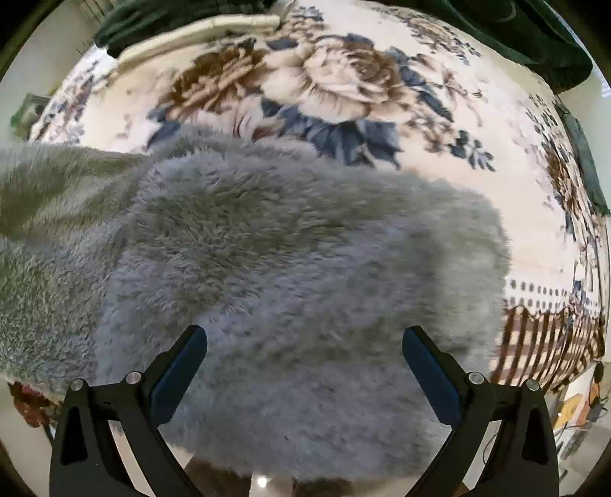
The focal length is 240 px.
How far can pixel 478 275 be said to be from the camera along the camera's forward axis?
0.495 feet

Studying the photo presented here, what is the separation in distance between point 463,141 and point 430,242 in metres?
0.232

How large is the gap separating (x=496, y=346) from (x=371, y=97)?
1.093 feet

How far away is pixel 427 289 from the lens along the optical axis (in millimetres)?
151

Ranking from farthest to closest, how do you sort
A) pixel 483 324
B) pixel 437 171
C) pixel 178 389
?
pixel 437 171 → pixel 483 324 → pixel 178 389

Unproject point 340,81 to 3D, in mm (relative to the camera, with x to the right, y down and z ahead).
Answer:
(53, -257, 266)

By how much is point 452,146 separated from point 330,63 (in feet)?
0.737

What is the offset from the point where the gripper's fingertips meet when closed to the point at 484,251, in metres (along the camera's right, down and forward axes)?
(0.148, -0.043, 0.023)

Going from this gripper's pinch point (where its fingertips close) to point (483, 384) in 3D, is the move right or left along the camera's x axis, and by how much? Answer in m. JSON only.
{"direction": "right", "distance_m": 0.061}

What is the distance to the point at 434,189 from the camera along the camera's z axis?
16.5 centimetres

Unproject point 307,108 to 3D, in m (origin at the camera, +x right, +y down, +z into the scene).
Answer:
(0.005, -0.195, 0.260)

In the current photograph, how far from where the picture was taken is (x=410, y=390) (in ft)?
0.462

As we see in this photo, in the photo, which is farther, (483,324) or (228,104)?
(228,104)

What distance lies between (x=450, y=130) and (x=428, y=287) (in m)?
0.259

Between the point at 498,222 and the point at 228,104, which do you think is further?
the point at 228,104

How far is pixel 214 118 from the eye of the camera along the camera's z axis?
260 millimetres

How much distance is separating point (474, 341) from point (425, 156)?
0.222 m

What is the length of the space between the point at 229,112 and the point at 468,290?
33.7cm

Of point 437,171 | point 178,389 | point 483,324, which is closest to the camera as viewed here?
point 178,389

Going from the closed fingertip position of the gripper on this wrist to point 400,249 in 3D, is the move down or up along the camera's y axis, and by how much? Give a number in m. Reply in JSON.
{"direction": "up", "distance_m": 0.043}

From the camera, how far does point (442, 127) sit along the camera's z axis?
25.4 centimetres

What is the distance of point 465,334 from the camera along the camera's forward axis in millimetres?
147

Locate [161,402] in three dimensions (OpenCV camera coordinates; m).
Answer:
(-0.049, 0.049, 0.058)

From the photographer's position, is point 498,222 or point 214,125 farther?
point 214,125

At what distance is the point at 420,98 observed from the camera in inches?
10.32

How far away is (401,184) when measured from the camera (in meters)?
0.167

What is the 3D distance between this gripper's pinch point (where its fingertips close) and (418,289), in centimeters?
8.3
